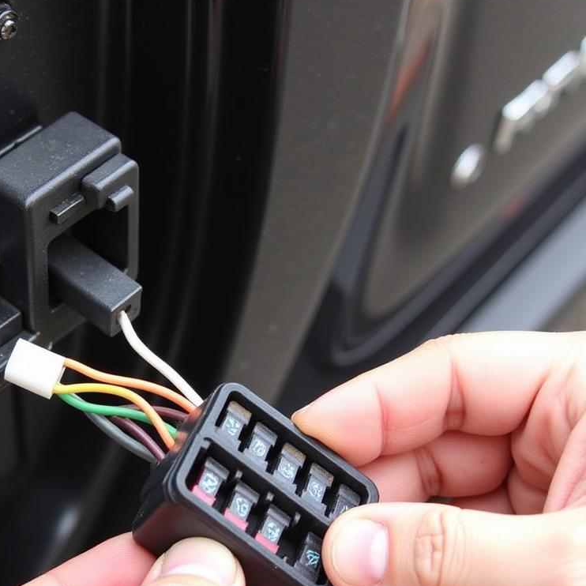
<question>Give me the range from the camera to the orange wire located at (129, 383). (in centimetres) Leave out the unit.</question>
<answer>40.5</answer>
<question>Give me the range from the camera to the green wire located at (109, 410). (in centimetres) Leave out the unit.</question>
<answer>40.5</answer>
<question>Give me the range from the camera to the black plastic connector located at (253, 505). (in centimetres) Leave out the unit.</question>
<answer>39.0</answer>
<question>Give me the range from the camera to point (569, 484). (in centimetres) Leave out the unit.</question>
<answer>41.5</answer>
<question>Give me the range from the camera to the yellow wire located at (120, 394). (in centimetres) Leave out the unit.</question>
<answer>40.5</answer>
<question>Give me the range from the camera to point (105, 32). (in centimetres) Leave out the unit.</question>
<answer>41.6</answer>
